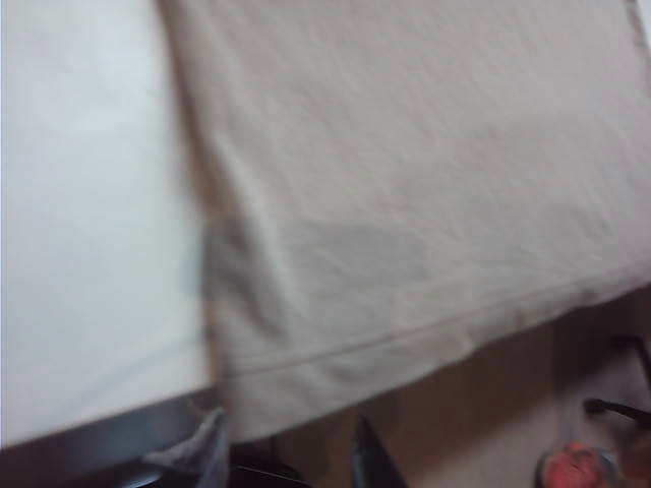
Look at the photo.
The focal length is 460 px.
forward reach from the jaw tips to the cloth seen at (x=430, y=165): 14.3cm.
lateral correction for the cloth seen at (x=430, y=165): Right.
